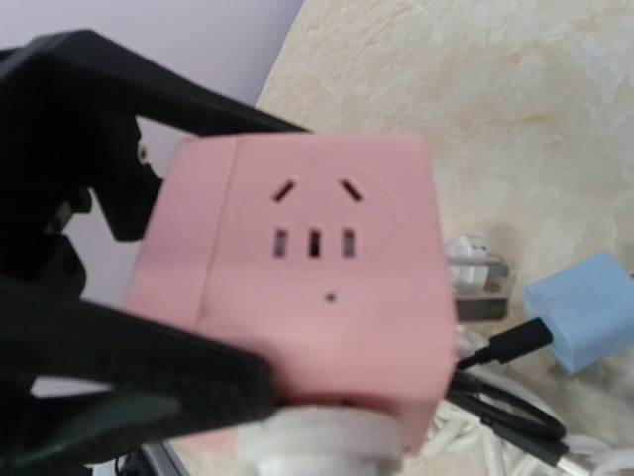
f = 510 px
**Question:** camera to the white plug located at (317, 440) longer than camera to the blue adapter located at (580, 312)? Return a boolean.
**Answer:** False

**Question:** Compute the depth of the cube located at (308, 258) in camera coordinates. [mm] Number only.
**Answer:** 88

**Question:** What's the distance from my viewpoint to the point at (351, 76) in mm? Number only.
**Answer:** 476

**Question:** the camera and the point at (342, 288) less than 160 mm apart? Return a boolean.
**Answer:** True

**Question:** Which is the far one, the point at (438, 392) or the point at (261, 146)?
**Answer:** point at (261, 146)

